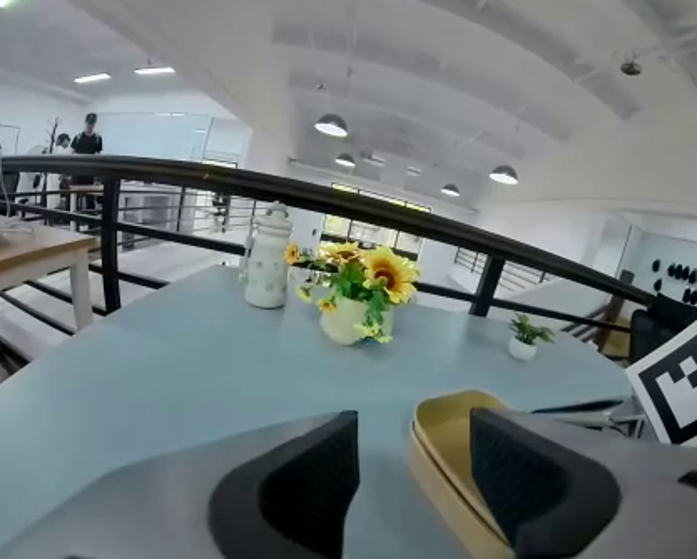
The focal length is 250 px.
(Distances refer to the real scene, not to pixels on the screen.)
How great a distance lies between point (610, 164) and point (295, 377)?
4700 mm

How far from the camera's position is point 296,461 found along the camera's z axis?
7.3cm

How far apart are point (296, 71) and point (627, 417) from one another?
5.444 m

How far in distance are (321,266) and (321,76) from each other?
4.942 metres

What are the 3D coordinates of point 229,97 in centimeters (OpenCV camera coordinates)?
(-197.2, -276.4, 349.6)

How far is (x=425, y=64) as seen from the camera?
3012 millimetres

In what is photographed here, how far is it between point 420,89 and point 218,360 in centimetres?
476.4

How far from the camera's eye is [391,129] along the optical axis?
16.048 ft

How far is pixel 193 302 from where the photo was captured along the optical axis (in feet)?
1.521

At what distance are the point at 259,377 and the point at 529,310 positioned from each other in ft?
3.232

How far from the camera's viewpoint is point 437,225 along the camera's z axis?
73.2 cm

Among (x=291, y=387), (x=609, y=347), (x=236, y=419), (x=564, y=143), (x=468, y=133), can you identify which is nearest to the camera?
(x=236, y=419)

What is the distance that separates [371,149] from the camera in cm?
570.2

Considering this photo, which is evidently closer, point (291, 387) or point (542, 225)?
point (291, 387)

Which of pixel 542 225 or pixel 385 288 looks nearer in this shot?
pixel 385 288

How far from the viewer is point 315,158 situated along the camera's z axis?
20.899ft

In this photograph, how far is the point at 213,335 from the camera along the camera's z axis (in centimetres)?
37.4

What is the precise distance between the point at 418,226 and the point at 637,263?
17.933 ft

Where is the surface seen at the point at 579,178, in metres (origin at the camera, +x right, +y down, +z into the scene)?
(3.678, -1.780, 2.920)

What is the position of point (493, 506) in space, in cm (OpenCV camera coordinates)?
(5.1, 9.0, 6.7)

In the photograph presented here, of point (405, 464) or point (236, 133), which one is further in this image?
point (236, 133)

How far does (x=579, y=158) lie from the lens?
9.454 ft

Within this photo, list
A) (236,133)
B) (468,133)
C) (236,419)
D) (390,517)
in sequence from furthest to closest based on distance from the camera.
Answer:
(236,133), (468,133), (236,419), (390,517)
